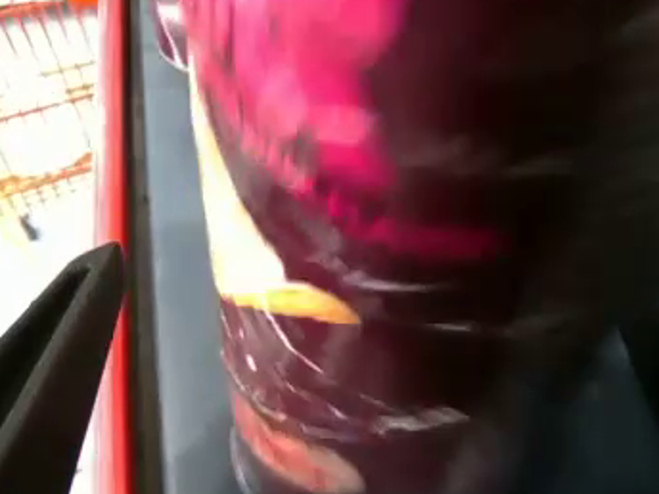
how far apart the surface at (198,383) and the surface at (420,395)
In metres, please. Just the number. 0.090
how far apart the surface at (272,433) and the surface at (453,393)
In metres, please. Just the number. 0.036
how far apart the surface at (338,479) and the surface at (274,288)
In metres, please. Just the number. 0.043
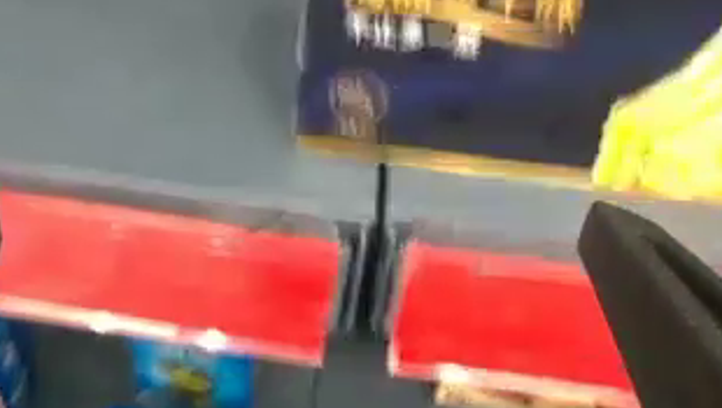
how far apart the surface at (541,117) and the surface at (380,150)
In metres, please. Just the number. 0.046
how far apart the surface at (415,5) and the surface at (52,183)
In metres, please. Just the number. 0.115
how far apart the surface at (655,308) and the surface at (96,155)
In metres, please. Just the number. 0.170
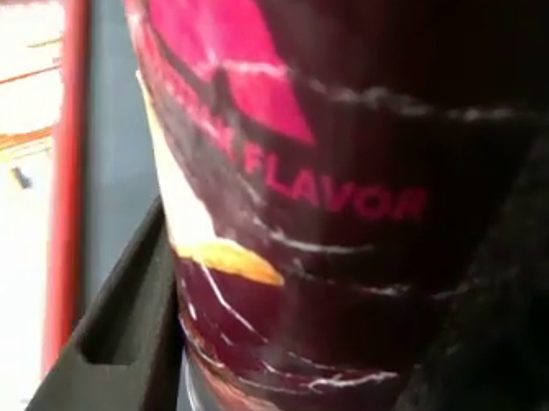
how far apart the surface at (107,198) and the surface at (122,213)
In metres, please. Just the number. 0.009
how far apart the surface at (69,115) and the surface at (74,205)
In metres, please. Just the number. 0.050
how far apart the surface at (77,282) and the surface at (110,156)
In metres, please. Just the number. 0.054
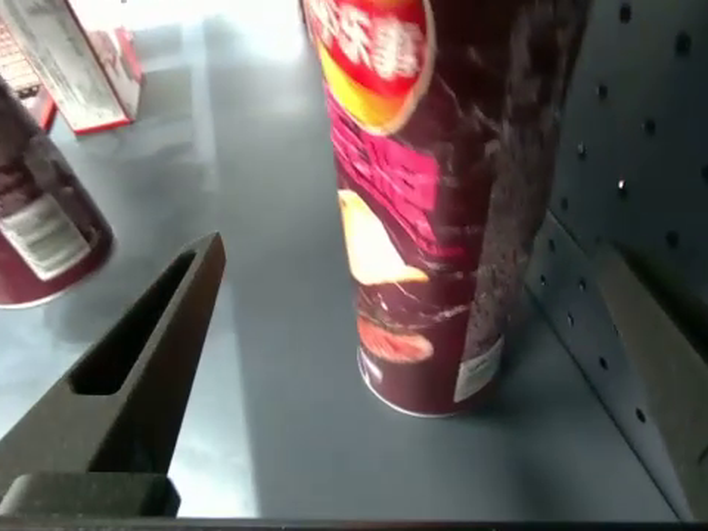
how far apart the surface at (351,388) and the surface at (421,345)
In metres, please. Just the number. 0.071
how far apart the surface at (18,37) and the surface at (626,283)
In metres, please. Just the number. 0.411
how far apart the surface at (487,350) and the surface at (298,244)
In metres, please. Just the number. 0.151
